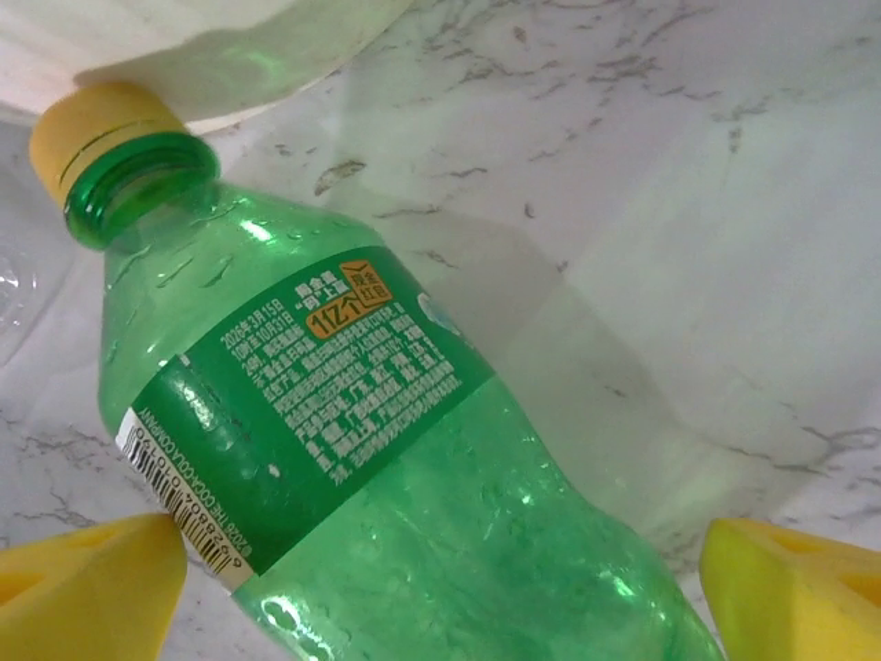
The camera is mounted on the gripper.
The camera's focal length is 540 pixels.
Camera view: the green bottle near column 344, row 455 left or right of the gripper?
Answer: left
